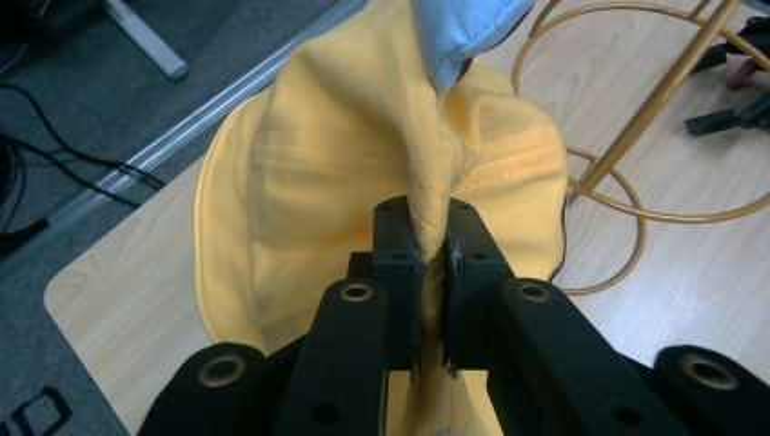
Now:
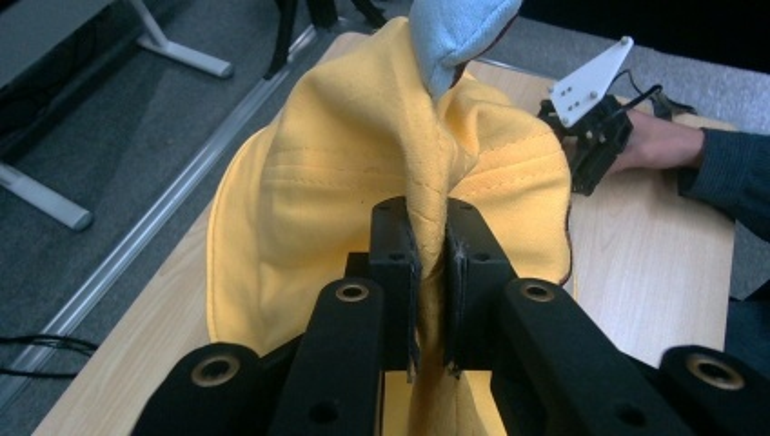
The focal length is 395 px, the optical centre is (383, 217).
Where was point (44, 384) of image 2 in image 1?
[121, 208]
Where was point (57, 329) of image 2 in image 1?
[139, 164]
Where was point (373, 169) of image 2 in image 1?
moved
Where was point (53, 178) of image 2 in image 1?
[160, 25]
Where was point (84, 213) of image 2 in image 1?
[182, 64]
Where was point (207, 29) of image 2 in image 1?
out of view
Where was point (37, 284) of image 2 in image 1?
[129, 119]
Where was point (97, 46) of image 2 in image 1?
out of view
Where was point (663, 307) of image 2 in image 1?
out of view
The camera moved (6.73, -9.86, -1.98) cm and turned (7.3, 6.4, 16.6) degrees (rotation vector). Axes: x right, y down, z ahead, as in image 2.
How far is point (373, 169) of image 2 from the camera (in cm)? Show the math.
In image 1: it moved, so can't triangulate
Depth ≈ 13.4 cm
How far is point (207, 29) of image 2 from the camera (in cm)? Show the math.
In image 1: out of view, so can't triangulate
Depth ≈ 166.4 cm
